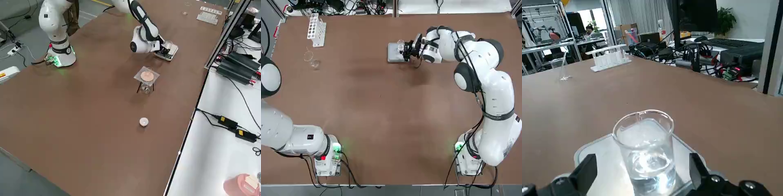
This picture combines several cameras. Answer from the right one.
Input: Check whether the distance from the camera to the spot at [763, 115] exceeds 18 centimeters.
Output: yes
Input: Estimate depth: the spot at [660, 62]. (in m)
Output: 0.827 meters
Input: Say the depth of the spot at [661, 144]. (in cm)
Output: 22.1 centimeters
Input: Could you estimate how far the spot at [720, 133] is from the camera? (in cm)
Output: 28.2 centimeters
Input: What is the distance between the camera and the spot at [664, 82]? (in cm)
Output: 54.7 centimeters
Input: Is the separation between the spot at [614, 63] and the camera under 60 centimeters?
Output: no
